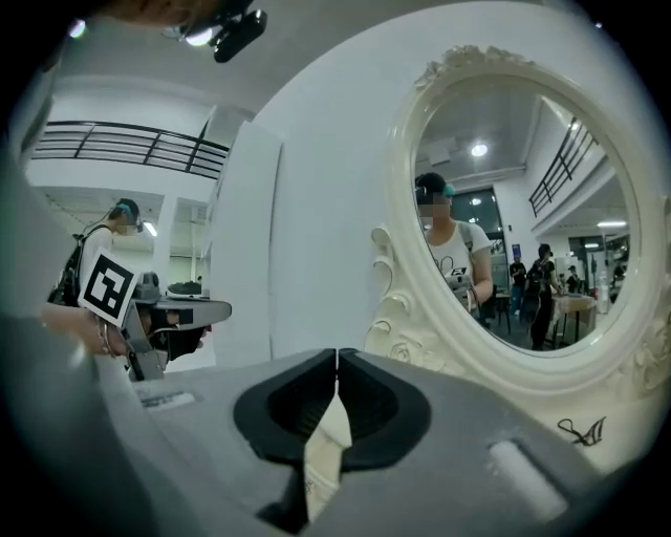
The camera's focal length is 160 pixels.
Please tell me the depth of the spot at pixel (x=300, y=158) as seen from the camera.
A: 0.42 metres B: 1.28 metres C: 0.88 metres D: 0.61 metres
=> D: 0.61 metres
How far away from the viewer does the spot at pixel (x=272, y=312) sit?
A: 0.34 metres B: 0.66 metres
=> B: 0.66 metres
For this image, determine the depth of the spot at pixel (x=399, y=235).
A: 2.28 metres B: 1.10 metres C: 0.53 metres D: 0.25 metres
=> D: 0.25 metres
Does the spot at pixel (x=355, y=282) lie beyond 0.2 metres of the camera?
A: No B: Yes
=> B: Yes
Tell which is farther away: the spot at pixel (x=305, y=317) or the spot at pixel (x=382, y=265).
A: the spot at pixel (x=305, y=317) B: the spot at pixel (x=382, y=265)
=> A: the spot at pixel (x=305, y=317)
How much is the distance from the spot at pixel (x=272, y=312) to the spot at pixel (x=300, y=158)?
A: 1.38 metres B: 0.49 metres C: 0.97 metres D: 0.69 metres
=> D: 0.69 metres
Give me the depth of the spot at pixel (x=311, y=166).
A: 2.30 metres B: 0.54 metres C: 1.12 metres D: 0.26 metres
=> B: 0.54 metres
